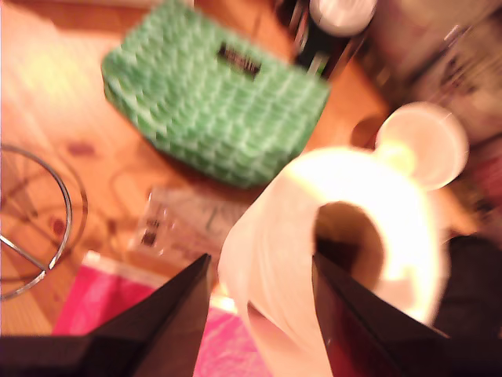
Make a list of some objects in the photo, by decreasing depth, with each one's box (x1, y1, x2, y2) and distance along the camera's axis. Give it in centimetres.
- green pouch: [102, 0, 329, 188], 38.4 cm
- clear plastic packet: [129, 187, 247, 268], 37.3 cm
- white round cap: [376, 102, 469, 191], 36.3 cm
- pink packet: [53, 251, 271, 377], 35.3 cm
- black fabric item: [434, 236, 502, 339], 33.6 cm
- dark bottle: [295, 0, 376, 79], 32.8 cm
- white round cap: [309, 0, 377, 37], 31.9 cm

